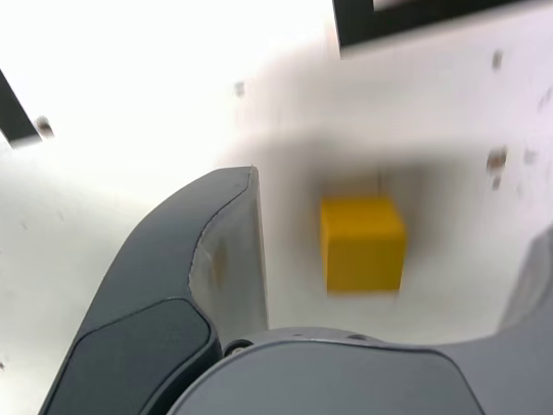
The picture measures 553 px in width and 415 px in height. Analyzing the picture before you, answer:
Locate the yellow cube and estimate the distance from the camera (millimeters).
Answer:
(362, 244), 208 millimeters

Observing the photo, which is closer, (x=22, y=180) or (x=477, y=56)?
(x=477, y=56)

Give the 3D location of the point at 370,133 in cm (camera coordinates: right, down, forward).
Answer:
(5.0, -4.0, 21.8)

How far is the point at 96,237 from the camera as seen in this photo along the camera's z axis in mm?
252

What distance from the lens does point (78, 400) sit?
6.0 centimetres

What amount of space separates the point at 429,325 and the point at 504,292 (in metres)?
0.054

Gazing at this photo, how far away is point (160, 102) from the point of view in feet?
0.679

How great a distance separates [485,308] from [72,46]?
0.305 metres

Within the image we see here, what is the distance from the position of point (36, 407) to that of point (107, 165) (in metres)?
0.274

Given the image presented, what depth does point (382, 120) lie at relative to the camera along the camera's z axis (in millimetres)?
214

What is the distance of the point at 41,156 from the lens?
0.728 feet

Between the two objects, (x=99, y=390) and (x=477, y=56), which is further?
(x=477, y=56)

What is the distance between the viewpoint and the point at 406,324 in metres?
0.295

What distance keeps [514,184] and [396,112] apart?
86mm

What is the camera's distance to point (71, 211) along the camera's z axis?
24.1 cm

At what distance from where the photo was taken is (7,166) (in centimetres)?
22.5

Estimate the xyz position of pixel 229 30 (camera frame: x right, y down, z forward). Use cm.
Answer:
(-2.3, -8.5, 18.9)

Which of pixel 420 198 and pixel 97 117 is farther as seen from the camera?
pixel 420 198
